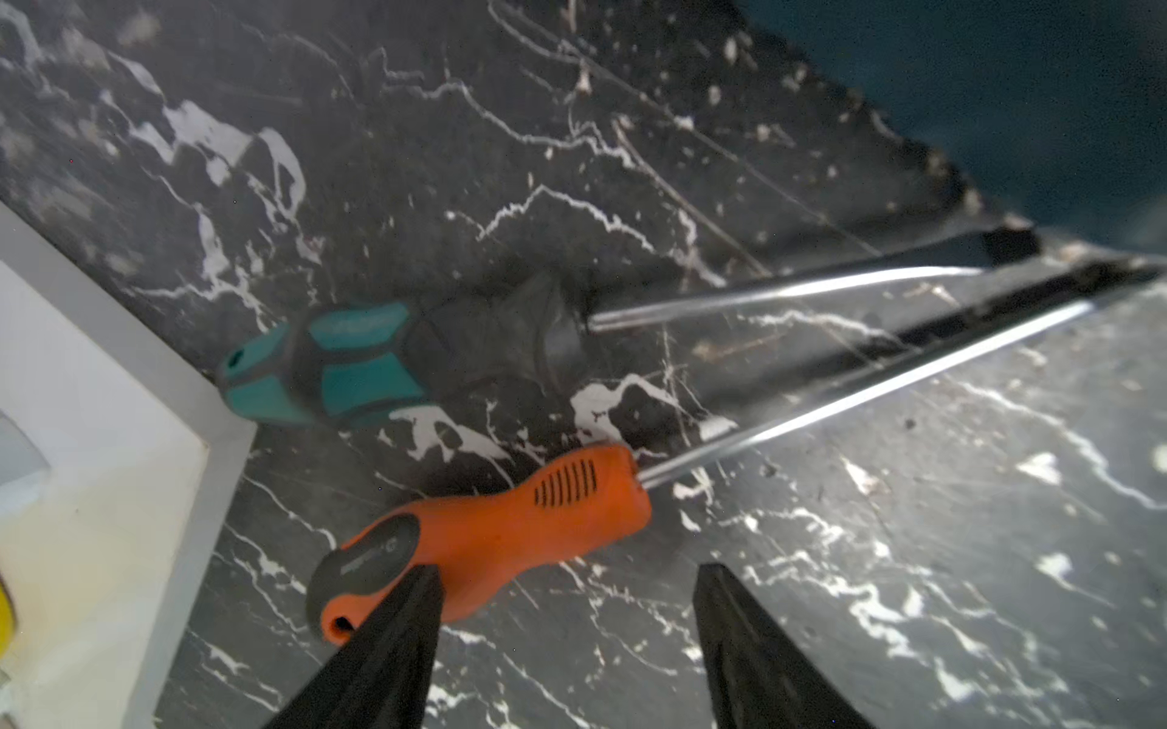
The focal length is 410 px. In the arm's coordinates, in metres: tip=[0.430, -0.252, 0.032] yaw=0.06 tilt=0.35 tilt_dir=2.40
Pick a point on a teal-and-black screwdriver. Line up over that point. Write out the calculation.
Teal-and-black screwdriver: at (354, 366)
Going straight down, the gripper lands at: (589, 532)
Gap right in the image ≈ -0.045 m
Gap up in the image ≈ 0.050 m
Image right, in the arm's axes = (cos(yaw), sin(yaw)) = (cos(0.06), sin(0.06)) = (0.998, 0.060)
Image up, in the arm's axes = (-sin(yaw), cos(yaw)) = (-0.060, 0.998)
Move = gap right × image right + gap up × image up = -0.045 × (0.998, 0.060) + 0.050 × (-0.060, 0.998) = (-0.048, 0.047) m
New position = tip + move = (0.430, -0.252) + (-0.048, 0.047) = (0.382, -0.205) m
Length of the move = √((-0.048)² + 0.047²) = 0.067 m
Lined up before the move (within 0.02 m)? 0.067 ≥ 0.02, so no
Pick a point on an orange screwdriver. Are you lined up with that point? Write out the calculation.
Orange screwdriver: at (506, 537)
Going straight down, the gripper lands at: (589, 532)
Gap right in the image ≈ -0.015 m
Gap up in the image ≈ 0.011 m
Image right, in the arm's axes = (cos(yaw), sin(yaw)) = (cos(0.06), sin(0.06)) = (0.998, 0.060)
Image up, in the arm's axes = (-sin(yaw), cos(yaw)) = (-0.060, 0.998)
Move = gap right × image right + gap up × image up = -0.015 × (0.998, 0.060) + 0.011 × (-0.060, 0.998) = (-0.016, 0.010) m
New position = tip + move = (0.430, -0.252) + (-0.016, 0.010) = (0.414, -0.242) m
Length of the move = √((-0.016)² + 0.010²) = 0.019 m
Lined up (within 0.02 m)? 0.019 < 0.02, so yes
